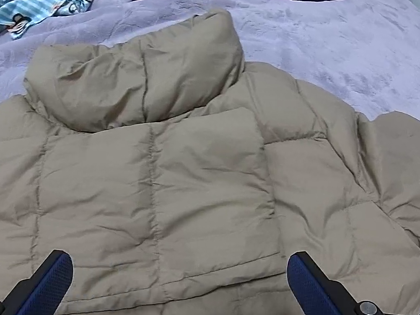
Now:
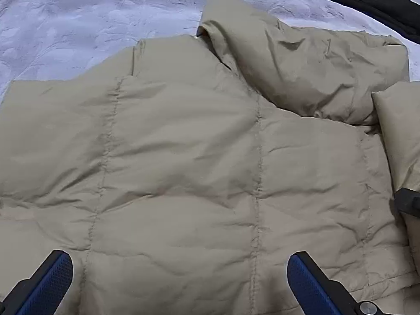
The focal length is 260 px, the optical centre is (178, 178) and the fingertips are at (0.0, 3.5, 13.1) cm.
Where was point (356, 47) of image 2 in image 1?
[156, 43]
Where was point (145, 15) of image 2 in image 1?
[9, 78]
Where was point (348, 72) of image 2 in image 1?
[140, 73]
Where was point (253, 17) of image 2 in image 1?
[52, 61]
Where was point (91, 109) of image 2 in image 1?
out of view
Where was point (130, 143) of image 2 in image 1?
out of view
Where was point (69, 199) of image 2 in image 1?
out of view
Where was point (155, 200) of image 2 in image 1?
out of view
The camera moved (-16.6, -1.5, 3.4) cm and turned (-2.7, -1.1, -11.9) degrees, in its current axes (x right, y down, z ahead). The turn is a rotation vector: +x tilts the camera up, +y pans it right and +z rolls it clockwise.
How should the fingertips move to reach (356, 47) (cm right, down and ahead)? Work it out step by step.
Match in image 1: (156, 43)
Lens distortion: too large to triangulate
Estimated depth ~ 19.0 cm
Right of the camera ~ 17.8 cm
Down from the camera ~ -13.2 cm
Offset = (right, down, depth) - fingertips = (17.8, -13.2, 19.0) - (0.0, 3.5, 13.1) = (17.8, -16.7, 5.9) cm
Between the fingers? no
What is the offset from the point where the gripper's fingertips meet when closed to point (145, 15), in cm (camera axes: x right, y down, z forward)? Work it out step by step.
Match in image 1: (9, 78)
Lens distortion: too large to triangulate
Estimated depth ~ 26.3 cm
Right of the camera ~ -3.9 cm
Down from the camera ~ -19.4 cm
Offset = (right, down, depth) - fingertips = (-3.9, -19.4, 26.3) - (0.0, 3.5, 13.1) = (-3.9, -22.9, 13.2) cm
Between the fingers? no
